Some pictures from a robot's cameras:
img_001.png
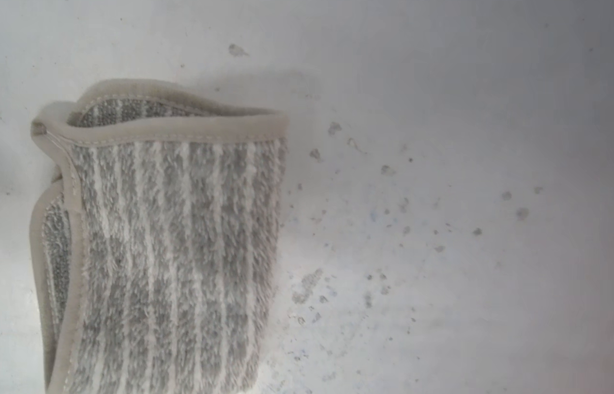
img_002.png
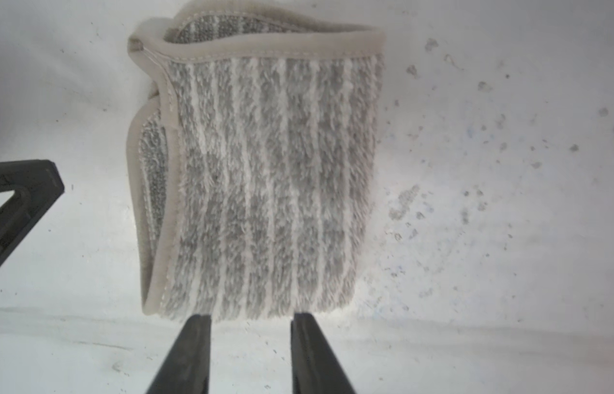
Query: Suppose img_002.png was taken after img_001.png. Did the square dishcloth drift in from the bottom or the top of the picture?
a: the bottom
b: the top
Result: a
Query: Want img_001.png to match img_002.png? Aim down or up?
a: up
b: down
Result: b
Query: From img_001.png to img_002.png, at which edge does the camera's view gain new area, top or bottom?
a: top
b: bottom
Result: b
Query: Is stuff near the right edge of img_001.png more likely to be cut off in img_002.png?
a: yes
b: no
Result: a
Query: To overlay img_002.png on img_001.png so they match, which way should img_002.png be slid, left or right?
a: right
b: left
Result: b
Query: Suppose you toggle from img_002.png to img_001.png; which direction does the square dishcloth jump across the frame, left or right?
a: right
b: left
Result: b
